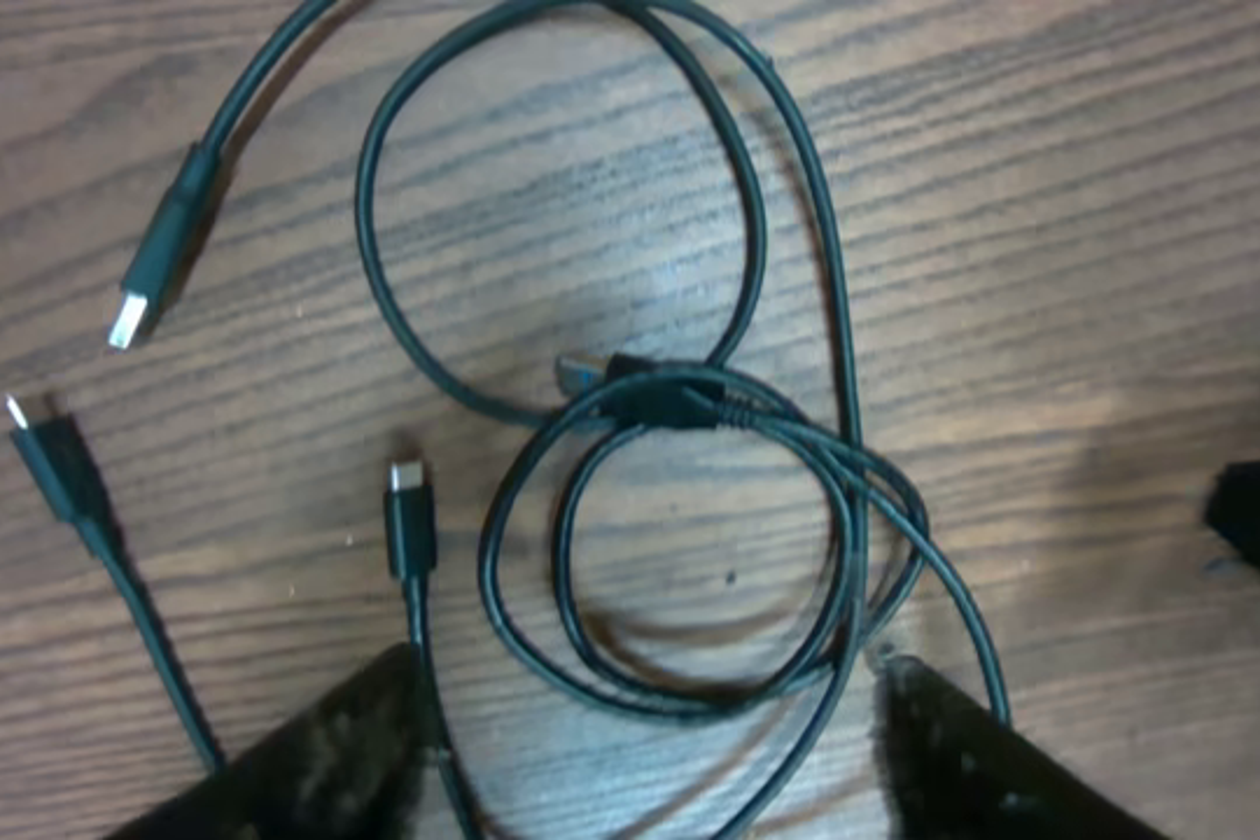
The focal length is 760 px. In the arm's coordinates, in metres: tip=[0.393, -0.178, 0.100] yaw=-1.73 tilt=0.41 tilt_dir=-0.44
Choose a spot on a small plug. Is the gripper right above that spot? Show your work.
Small plug: pixel (157, 267)
Spot straight below the gripper: (612, 524)
Gap right in the image ≈ -0.103 m
Gap up in the image ≈ 0.062 m
Image right, in the arm's axes = (cos(yaw), sin(yaw)) = (cos(-1.73), sin(-1.73)) = (-0.159, -0.987)
Image up, in the arm's axes = (-sin(yaw), cos(yaw)) = (0.987, -0.159)
Move = gap right * image right + gap up * image up = -0.103 * (-0.159, -0.987) + 0.062 * (0.987, -0.159) = (0.078, 0.092) m
Goal = tip + move = (0.393, -0.178) + (0.078, 0.092) = (0.471, -0.086) m
Distance to move = sqrt(0.078^2 + 0.092^2) = 0.121 m
Lined up (within 0.02 m)? 0.121 >= 0.02, so no
